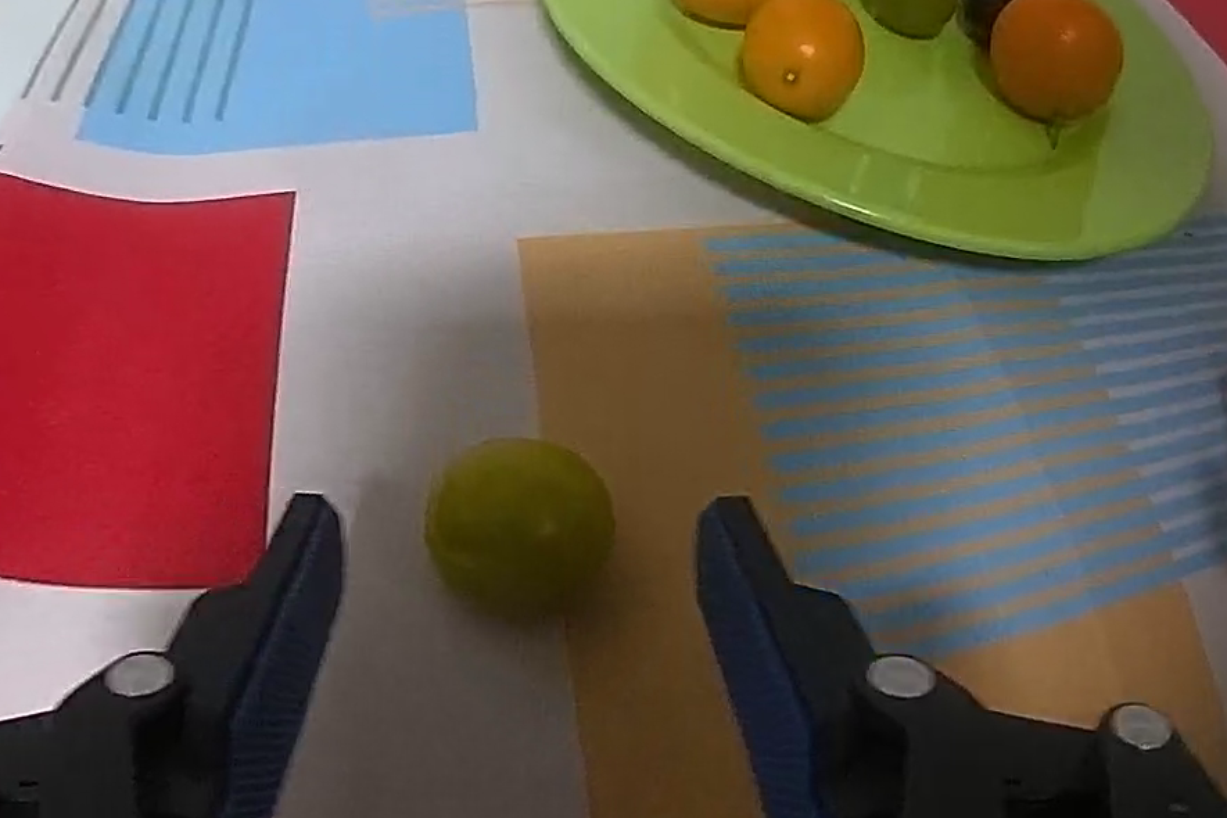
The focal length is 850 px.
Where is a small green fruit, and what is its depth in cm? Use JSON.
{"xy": [519, 526], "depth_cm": 12.1}
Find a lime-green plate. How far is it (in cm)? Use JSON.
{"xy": [946, 218], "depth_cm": 17.0}
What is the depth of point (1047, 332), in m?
0.17
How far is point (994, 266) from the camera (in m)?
0.18
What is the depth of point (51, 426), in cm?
14.9
